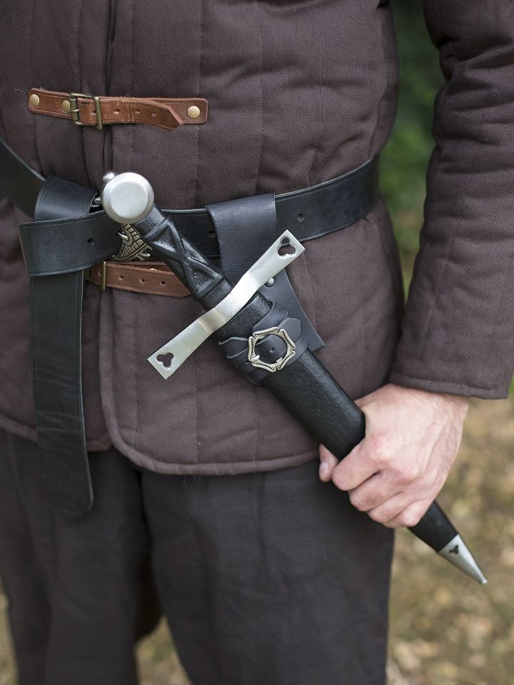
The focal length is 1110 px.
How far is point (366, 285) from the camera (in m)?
0.978
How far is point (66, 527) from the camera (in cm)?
105.1
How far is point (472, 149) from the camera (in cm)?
91.3
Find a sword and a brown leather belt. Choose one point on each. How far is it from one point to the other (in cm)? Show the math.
Sword: at (241, 322), depth ≈ 90.1 cm
Brown leather belt: at (118, 109), depth ≈ 85.7 cm
Gap across the image ≈ 18.9 cm
Depth gap = 90.1 − 85.7 = 4.4 cm
Total distance = √(gap across the image² + depth gap²) = √(18.9² + 4.4²) = 19.4 cm
